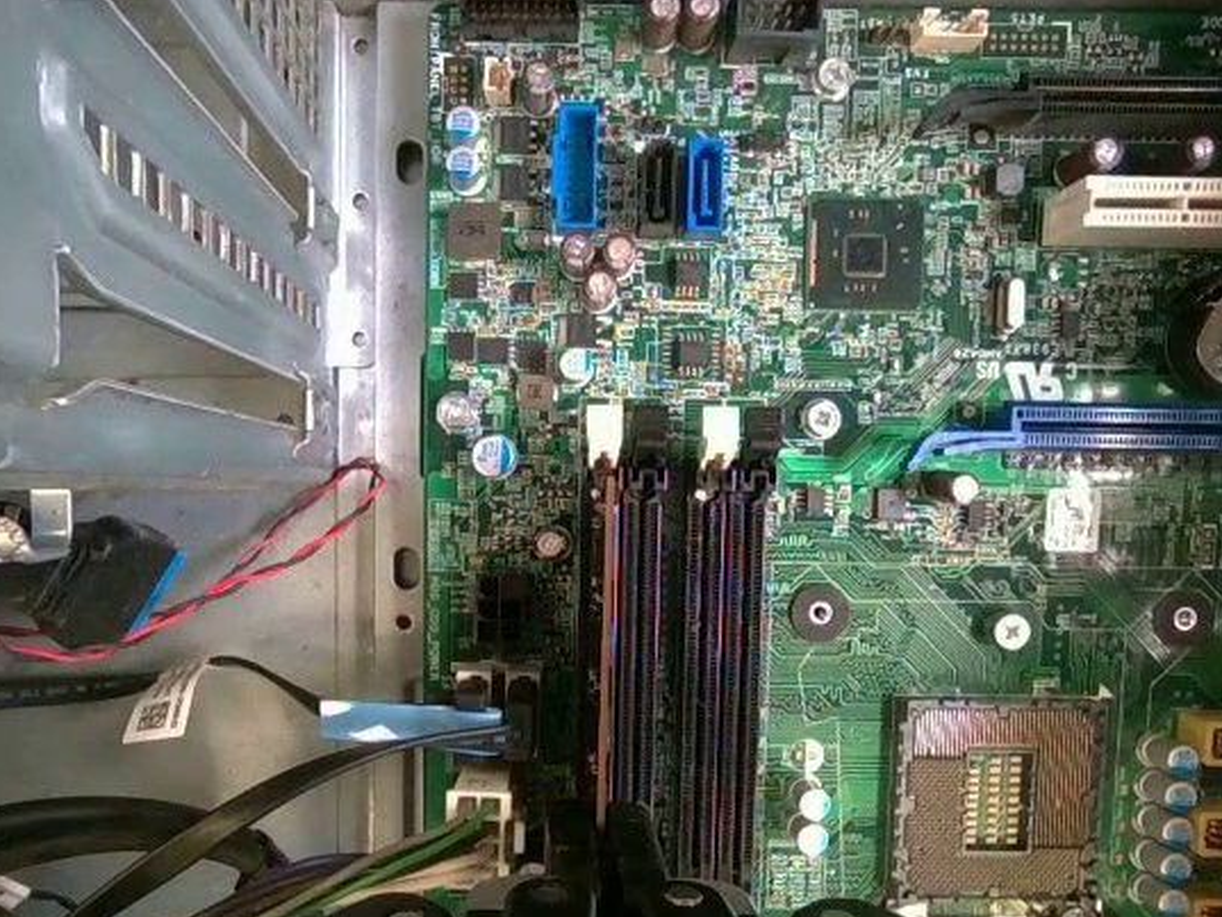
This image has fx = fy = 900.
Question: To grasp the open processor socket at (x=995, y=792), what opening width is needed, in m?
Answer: 0.041 metres

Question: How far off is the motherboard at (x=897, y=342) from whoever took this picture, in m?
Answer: 0.178 metres

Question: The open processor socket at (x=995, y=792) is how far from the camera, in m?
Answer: 0.184 metres

